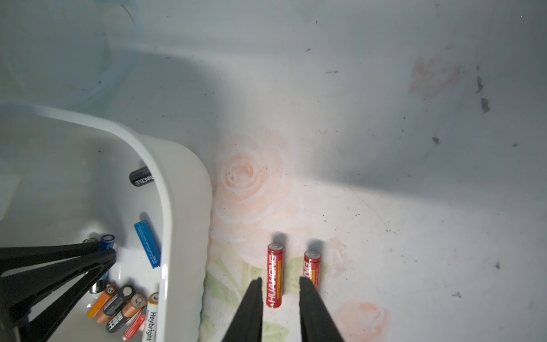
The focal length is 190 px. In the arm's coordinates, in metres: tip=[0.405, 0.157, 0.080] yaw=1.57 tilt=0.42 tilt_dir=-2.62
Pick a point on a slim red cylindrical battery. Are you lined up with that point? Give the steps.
Slim red cylindrical battery: at (274, 247)
Where the gripper would land: (292, 231)
Gap right in the image ≈ -0.014 m
Gap up in the image ≈ -0.011 m
Image right, in the arm's axes = (cos(yaw), sin(yaw)) = (cos(1.57), sin(1.57)) = (0.001, 1.000)
Image up, in the arm's axes = (-sin(yaw), cos(yaw)) = (-1.000, 0.001)
Move = gap right × image right + gap up × image up = -0.014 × (0.001, 1.000) + (-0.011) × (-1.000, 0.001) = (0.011, -0.014) m
Goal = tip + move = (0.405, 0.157) + (0.011, -0.014) = (0.416, 0.143) m
Length of the move = √(0.011² + (-0.014)²) = 0.018 m
Lined up (within 0.02 m)? 0.018 < 0.02, so yes
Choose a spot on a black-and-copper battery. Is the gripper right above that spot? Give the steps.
Black-and-copper battery: at (137, 302)
Where the gripper would land: (292, 231)
Gap right in the image ≈ -0.157 m
Gap up in the image ≈ -0.081 m
Image right, in the arm's axes = (cos(yaw), sin(yaw)) = (cos(1.57), sin(1.57)) = (0.001, 1.000)
Image up, in the arm's axes = (-sin(yaw), cos(yaw)) = (-1.000, 0.001)
Move = gap right × image right + gap up × image up = -0.157 × (0.001, 1.000) + (-0.081) × (-1.000, 0.001) = (0.081, -0.157) m
Goal = tip + move = (0.405, 0.157) + (0.081, -0.157) = (0.486, 0.000) m
Length of the move = √(0.081² + (-0.157)²) = 0.177 m
Lined up (within 0.02 m)? 0.177 ≥ 0.02, so no
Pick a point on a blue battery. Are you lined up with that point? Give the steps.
Blue battery: at (143, 229)
Where the gripper would land: (292, 231)
Gap right in the image ≈ -0.142 m
Gap up in the image ≈ -0.008 m
Image right, in the arm's axes = (cos(yaw), sin(yaw)) = (cos(1.57), sin(1.57)) = (0.001, 1.000)
Image up, in the arm's axes = (-sin(yaw), cos(yaw)) = (-1.000, 0.001)
Move = gap right × image right + gap up × image up = -0.142 × (0.001, 1.000) + (-0.008) × (-1.000, 0.001) = (0.008, -0.142) m
Goal = tip + move = (0.405, 0.157) + (0.008, -0.142) = (0.413, 0.015) m
Length of the move = √(0.008² + (-0.142)²) = 0.142 m
Lined up (within 0.02 m)? 0.142 ≥ 0.02, so no
